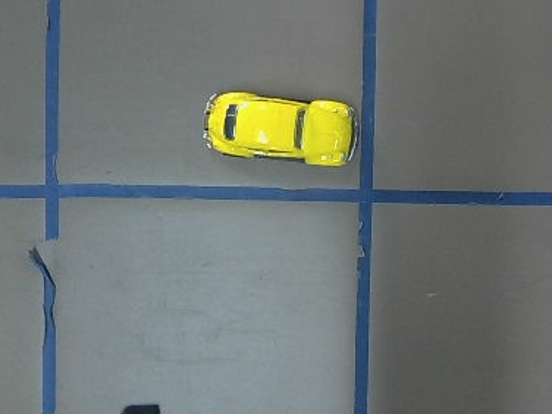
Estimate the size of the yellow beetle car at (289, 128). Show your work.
Actual size ~ 11.4 cm
Endpoints: (204, 119), (356, 136)
Size in pixels = sqrt((356 - 204)**2 + (136 - 119)**2) = 153 px
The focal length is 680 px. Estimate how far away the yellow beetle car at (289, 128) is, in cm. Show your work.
Depth = focal length * actual size / size in pixels = 680 * 11.4 / 153 = 50.7 cm
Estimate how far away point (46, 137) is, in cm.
52.1
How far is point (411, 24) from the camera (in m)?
0.51
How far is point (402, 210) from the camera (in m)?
0.52
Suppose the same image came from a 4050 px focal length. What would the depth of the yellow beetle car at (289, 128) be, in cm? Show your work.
Depth = focal length * actual size / size in pixels = 4050 * 11.4 / 153 = 301.8 cm
